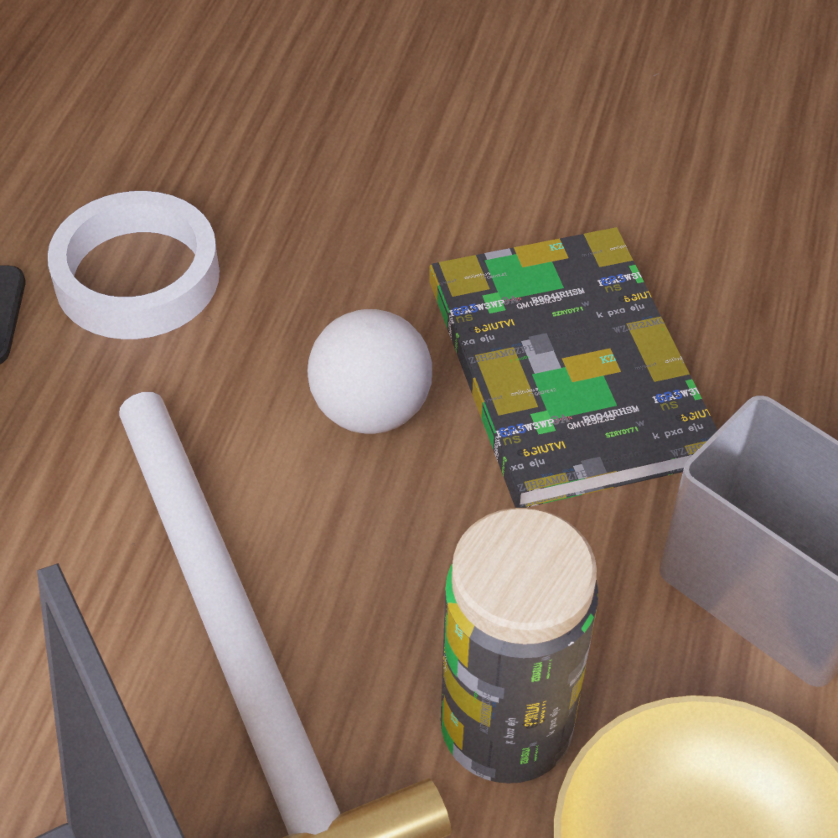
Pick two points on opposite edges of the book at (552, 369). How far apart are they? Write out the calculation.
Real size ≈ 12.1 cm
Edge pixels: (474, 399), (665, 326)
Size in the image = √((665 − 474)² + (399 − 326)²) = 204 px
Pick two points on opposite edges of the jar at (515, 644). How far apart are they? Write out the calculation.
Real size ≈ 6.2 cm
Edge pixels: (443, 642), (589, 648)
Size in the image = √((589 − 443)² + (648 − 642)²) = 146 px
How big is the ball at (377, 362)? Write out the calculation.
Real size ≈ 6.6 cm
Edge pixels: (326, 415), (413, 327)
Size in the image = √((413 − 326)² + (415 − 327)²) = 124 px
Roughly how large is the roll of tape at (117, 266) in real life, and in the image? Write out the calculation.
Real size ≈ 9.6 cm
Edge pixels: (51, 276), (216, 253)
Size in the image = √((216 − 51)² + (276 − 253)²) = 167 px
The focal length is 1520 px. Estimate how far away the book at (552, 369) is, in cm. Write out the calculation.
Depth = focal length × real size ÷ size in the image = 1520 × 12.1 ÷ 204 = 90.2 cm
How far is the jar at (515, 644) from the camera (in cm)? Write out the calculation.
Depth = focal length × real size ÷ size in the image = 1520 × 6.2 ÷ 146 = 64.5 cm
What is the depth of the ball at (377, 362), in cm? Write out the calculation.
Depth = focal length × real size ÷ size in the image = 1520 × 6.6 ÷ 124 = 80.9 cm
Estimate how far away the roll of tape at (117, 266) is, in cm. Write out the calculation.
Depth = focal length × real size ÷ size in the image = 1520 × 9.6 ÷ 167 = 87.4 cm
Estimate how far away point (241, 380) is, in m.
0.86
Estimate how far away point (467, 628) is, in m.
0.62
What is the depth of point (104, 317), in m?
0.87
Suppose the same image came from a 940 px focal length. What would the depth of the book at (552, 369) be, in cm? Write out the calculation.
Depth = focal length × real size ÷ size in the image = 940 × 12.1 ÷ 204 = 55.8 cm
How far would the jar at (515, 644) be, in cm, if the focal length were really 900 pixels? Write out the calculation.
Depth = focal length × real size ÷ size in the image = 900 × 6.2 ÷ 146 = 38.2 cm
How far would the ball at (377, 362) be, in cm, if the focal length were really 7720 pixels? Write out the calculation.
Depth = focal length × real size ÷ size in the image = 7720 × 6.6 ÷ 124 = 410.9 cm
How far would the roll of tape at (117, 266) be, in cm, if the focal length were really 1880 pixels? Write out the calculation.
Depth = focal length × real size ÷ size in the image = 1880 × 9.6 ÷ 167 = 108.1 cm
